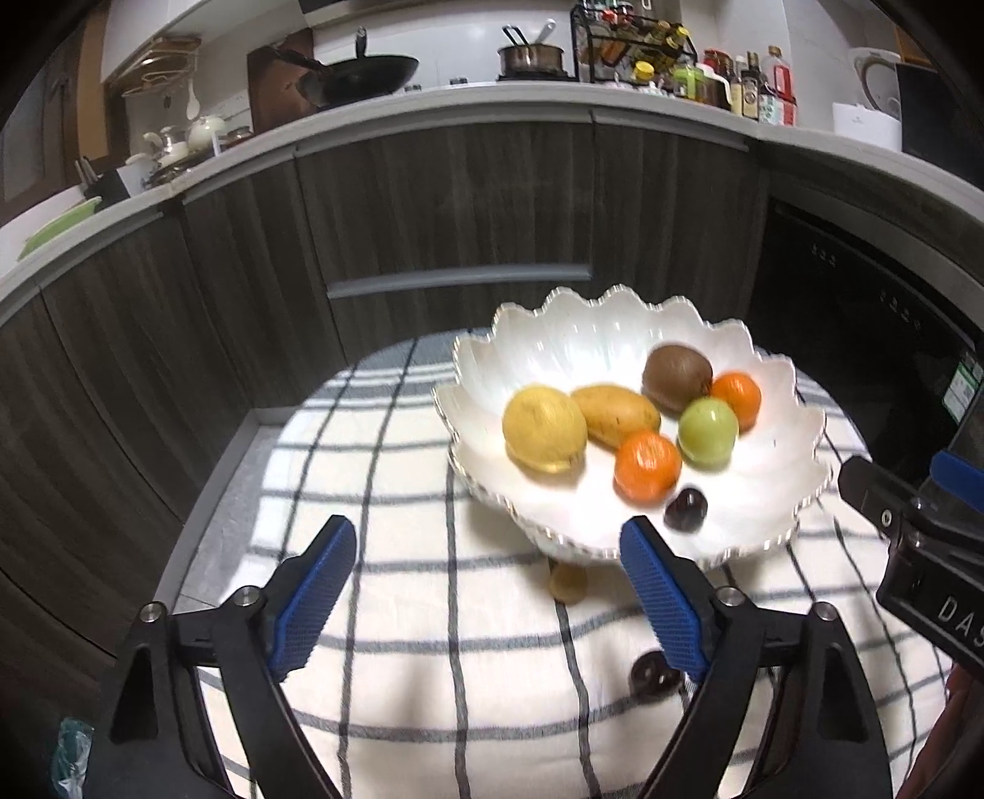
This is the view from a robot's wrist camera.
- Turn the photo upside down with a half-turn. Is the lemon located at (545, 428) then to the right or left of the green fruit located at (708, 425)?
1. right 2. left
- 1.
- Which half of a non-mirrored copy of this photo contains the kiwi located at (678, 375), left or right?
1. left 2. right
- 2.
